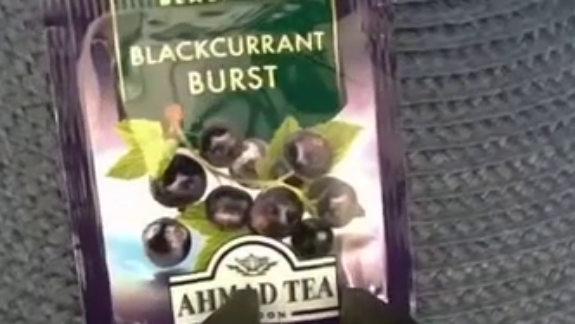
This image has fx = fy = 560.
Check whether the distance from the camera to the surface at (310, 283) is below 5 cm. Answer: No.
What's the depth of the surface at (530, 12) in this frame? No need to be exact. Answer: Around 13 cm.
Estimate the distance between the camera and the surface at (267, 118). No need to be exact. Answer: I'd estimate 11 cm.
